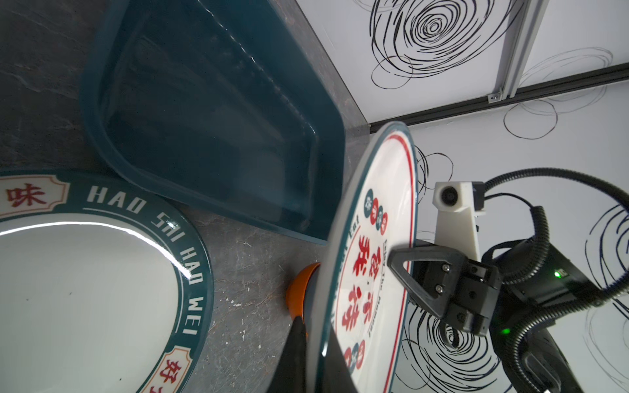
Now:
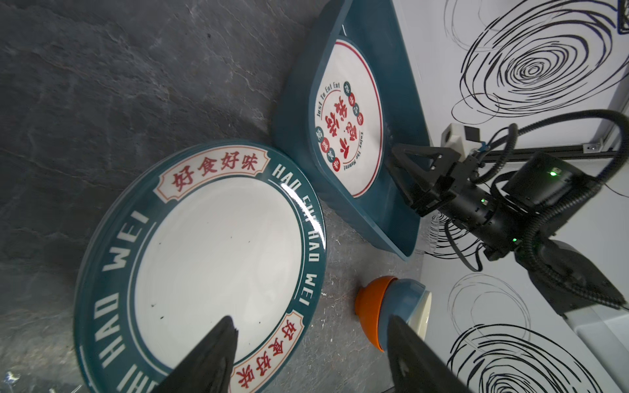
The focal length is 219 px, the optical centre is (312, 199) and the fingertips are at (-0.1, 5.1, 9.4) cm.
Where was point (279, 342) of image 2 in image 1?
[157, 390]
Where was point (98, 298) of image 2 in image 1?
out of view
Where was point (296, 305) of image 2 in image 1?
[179, 339]
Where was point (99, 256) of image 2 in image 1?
out of view
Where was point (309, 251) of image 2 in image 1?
[186, 273]
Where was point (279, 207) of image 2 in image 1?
[119, 235]
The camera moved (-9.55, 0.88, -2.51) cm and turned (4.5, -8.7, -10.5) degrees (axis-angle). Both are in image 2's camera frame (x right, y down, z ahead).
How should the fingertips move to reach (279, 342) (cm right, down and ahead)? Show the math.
In image 1: (157, 390)
Lens distortion: small
Corrected for the turn = (157, 390) rotated by (-4.5, 8.7, 10.5) degrees = (163, 372)
Disparity in x = 163 - 279 = -116 px
Pixels from centre = 163 - 312 = -149 px
Depth = (focal length * move right - pixels from centre * move ahead) / disparity = (219 * (-9.55) - (-149) * (-2.51)) / (-116) = (-2091.45 - 373.99) / (-116) = -2465.44 / (-116) = 21.3 cm
Right of the camera: about -3.1 cm
Down from the camera: about 13.0 cm
From the fingertips = (right, down, depth) - fingertips = (-3.1, 13.0, 21.3) - (-0.1, 5.1, 9.4) = (-3.0, 7.9, 11.9) cm
Would the fingertips close on that exact spot? no
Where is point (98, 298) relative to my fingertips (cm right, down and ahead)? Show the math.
In image 1: out of view, so can't triangulate
Depth by eye: about 11.1 cm
Right of the camera: about -10.9 cm
Down from the camera: about 4.7 cm
From the fingertips = (right, down, depth) - fingertips = (-10.9, 4.7, 11.1) - (-0.1, 5.1, 9.4) = (-10.8, -0.4, 1.7) cm
Would the fingertips close on that exact spot? no
